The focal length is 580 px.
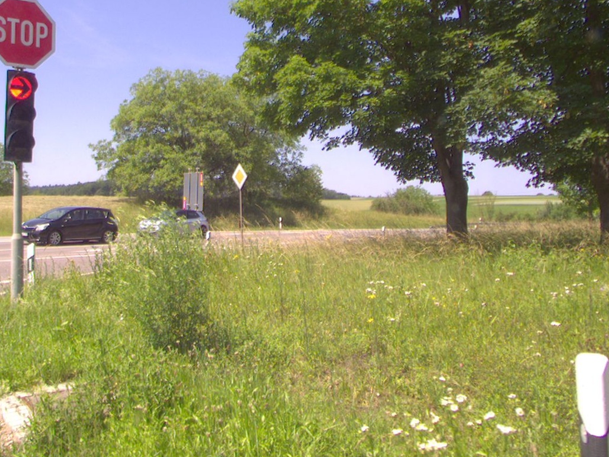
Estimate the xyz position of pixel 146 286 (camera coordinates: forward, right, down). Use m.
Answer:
(5.05, -1.40, 0.50)

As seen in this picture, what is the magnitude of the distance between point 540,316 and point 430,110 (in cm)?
847

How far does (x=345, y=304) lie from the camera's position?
7002mm

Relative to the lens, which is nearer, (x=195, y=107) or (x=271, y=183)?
(x=195, y=107)

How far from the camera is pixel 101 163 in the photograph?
49.5 meters

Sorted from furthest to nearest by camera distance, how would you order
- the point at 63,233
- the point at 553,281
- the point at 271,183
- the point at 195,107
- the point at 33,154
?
the point at 271,183 > the point at 195,107 > the point at 63,233 > the point at 553,281 > the point at 33,154

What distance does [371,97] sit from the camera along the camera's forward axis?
1364cm

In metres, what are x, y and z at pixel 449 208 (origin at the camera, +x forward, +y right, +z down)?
(16.44, 3.84, -0.52)

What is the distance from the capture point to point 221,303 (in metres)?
6.99

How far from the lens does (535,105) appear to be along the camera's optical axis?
1143cm

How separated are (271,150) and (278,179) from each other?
7086 millimetres

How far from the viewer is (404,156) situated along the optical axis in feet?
56.0

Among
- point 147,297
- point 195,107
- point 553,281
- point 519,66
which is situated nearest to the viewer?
point 147,297

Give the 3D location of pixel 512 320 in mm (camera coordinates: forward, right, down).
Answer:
(6306, 2081, 889)

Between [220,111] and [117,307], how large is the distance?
4389 cm

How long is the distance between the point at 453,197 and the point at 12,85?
12.2 metres

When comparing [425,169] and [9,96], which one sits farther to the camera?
[425,169]

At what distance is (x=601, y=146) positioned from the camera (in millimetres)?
11828

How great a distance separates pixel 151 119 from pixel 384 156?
3503cm

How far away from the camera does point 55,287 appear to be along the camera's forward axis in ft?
26.5

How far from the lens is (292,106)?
45.5 ft

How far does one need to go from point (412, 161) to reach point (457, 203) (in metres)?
1.64

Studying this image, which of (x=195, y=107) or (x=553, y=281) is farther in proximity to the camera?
(x=195, y=107)
